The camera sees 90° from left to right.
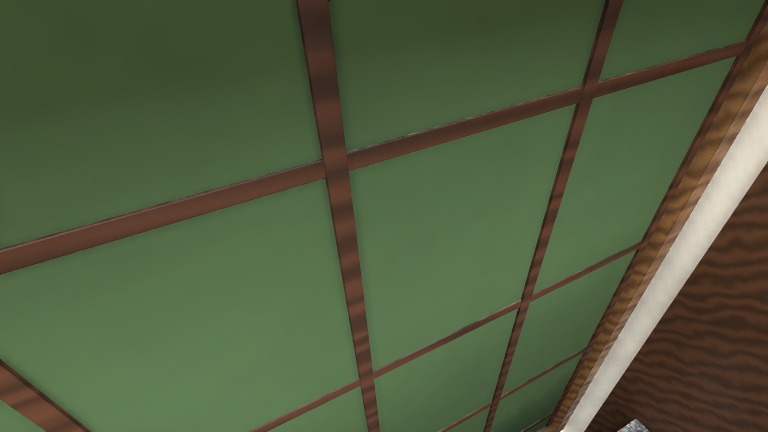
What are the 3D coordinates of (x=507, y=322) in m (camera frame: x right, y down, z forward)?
(0.256, 0.220, 0.799)

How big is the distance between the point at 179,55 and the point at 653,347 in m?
1.242

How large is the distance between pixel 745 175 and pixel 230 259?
93.0 cm

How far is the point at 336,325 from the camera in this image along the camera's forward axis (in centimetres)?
54.5

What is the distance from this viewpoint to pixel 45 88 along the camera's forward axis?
258mm

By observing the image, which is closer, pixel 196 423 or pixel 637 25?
pixel 637 25

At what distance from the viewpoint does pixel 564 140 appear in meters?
0.541

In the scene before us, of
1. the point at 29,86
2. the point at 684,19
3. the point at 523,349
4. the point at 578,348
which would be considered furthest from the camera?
the point at 578,348

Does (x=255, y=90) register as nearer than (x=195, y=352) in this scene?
Yes

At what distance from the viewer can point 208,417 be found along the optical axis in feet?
1.747

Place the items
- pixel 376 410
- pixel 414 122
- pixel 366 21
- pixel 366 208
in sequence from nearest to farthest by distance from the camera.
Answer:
pixel 366 21
pixel 414 122
pixel 366 208
pixel 376 410

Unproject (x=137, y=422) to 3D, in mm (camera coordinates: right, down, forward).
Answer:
(-304, 254, 476)

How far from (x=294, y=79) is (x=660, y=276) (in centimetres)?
104.1

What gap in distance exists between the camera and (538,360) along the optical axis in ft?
3.357

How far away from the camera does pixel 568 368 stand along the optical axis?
1.193 metres

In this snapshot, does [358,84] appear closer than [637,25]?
Yes

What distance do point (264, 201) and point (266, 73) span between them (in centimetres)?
12.3

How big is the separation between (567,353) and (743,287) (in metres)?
0.451

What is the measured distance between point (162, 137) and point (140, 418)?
37.4 centimetres

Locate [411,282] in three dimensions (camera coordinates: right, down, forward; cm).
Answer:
(4.0, 9.8, 56.8)

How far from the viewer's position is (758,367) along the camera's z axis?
0.812m

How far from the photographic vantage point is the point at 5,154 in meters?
0.268

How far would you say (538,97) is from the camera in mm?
471
